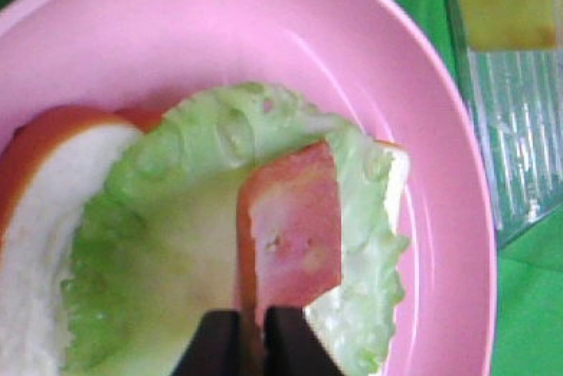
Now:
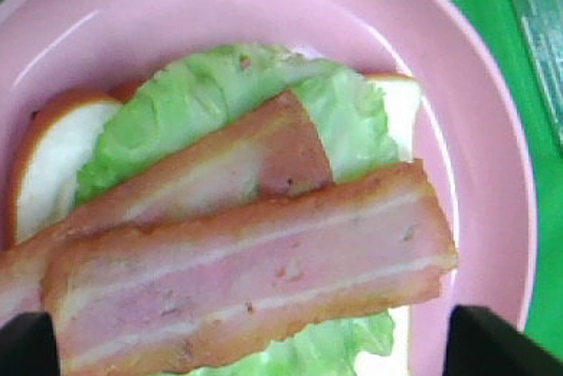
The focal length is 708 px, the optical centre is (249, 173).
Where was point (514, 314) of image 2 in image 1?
out of view
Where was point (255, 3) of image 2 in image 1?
[271, 45]
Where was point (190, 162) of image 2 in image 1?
[214, 206]
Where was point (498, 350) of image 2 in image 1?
on the gripper
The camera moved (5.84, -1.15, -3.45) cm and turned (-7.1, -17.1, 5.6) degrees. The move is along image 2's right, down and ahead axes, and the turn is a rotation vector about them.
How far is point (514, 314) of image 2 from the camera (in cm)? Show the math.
Same point in image 1: out of view, so can't triangulate
Depth ≈ 25.5 cm
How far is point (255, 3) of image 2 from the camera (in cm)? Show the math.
Same point in image 1: (271, 45)
Lens distortion: small
With the camera's turn undone = (271, 45) rotated by (7.1, 17.1, -5.6) degrees = (477, -71)
Shift in x = 477 − 255 = 222 px
Pixels from centre = 477 − 249 = 228 px
Depth = (focal length × move right − pixels from centre × move ahead) ÷ shift = (708 × 5.84 − 228 × (-3.45)) ÷ 222 = (4134.72 − (-786.6)) ÷ 222 = 4921.32 ÷ 222 = 22.2 cm
